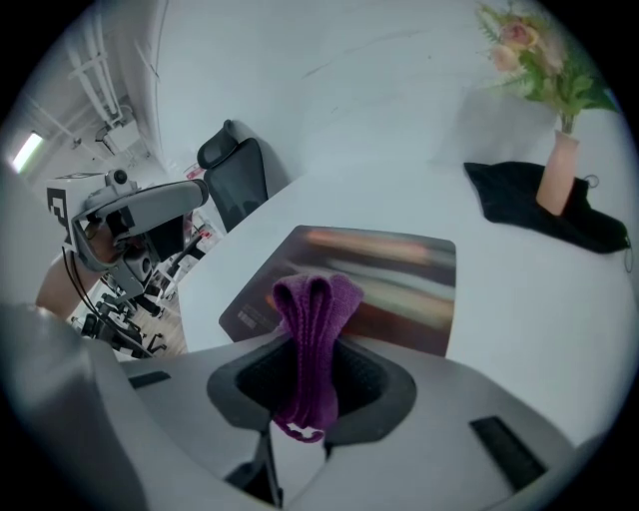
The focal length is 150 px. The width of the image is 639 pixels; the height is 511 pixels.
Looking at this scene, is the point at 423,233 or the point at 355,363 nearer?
the point at 355,363

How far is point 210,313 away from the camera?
0.664 ft

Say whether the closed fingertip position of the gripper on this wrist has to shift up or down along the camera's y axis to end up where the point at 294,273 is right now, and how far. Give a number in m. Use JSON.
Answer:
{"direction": "up", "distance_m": 0.030}

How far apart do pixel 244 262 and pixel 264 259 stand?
0.165 ft

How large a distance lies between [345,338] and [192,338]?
250 mm

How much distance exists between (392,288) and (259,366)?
4.79 inches

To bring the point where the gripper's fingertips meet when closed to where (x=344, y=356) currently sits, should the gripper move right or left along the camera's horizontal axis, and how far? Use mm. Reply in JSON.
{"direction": "right", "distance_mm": 23}

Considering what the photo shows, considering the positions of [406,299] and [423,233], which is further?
[423,233]

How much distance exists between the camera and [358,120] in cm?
31.7

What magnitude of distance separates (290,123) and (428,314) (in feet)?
2.10

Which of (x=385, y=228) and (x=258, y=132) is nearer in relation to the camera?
(x=385, y=228)

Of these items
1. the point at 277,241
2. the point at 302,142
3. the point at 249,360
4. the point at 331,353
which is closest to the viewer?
the point at 249,360

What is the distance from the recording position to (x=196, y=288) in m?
0.27

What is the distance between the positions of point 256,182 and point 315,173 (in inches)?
12.82

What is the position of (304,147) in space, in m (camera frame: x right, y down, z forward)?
(-0.054, -0.401, 0.481)

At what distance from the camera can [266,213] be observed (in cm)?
39.8

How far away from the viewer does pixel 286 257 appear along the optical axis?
0.22 metres

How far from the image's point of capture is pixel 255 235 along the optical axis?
324mm

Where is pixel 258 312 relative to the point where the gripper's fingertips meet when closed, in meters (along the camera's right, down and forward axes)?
(-0.066, 0.015, 0.061)

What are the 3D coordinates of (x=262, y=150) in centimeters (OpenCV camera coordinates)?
(-26.6, -49.8, 59.7)

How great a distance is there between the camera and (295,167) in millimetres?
582

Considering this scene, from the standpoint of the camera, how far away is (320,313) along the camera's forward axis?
0.309ft

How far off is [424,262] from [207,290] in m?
0.35

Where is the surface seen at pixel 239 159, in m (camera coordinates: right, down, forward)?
(-0.385, -0.470, 0.606)

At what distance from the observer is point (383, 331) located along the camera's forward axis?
0.11 m

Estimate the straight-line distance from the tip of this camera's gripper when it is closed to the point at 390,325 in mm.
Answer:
66

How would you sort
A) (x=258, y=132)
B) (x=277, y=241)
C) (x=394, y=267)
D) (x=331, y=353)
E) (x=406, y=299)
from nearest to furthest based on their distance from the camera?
(x=331, y=353)
(x=406, y=299)
(x=394, y=267)
(x=277, y=241)
(x=258, y=132)
